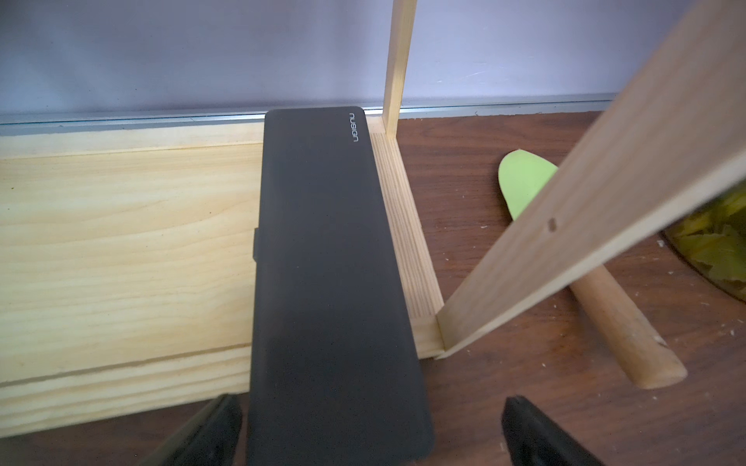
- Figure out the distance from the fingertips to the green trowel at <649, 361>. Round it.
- 0.15 m
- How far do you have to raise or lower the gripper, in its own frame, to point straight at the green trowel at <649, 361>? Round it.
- down by 0.02 m
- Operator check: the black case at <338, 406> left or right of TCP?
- left
